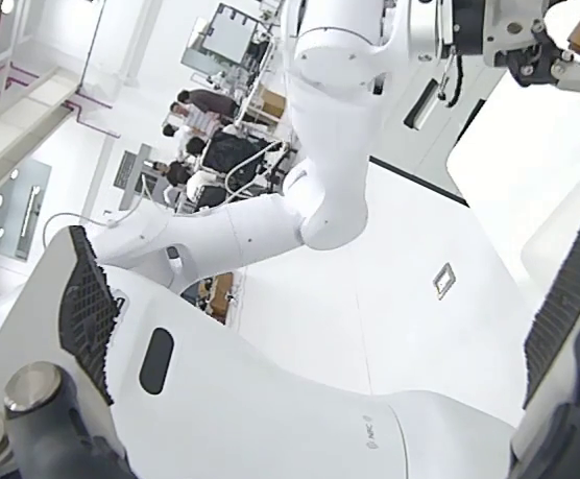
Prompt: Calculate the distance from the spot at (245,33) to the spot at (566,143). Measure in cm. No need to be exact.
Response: 403 cm

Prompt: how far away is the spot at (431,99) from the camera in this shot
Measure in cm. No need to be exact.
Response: 104 cm

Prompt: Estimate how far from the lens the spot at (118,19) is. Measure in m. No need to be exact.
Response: 5.70 m

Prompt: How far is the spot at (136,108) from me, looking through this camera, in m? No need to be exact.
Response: 6.09 m

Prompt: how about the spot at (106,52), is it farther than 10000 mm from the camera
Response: nope

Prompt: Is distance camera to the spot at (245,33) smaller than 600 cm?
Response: yep

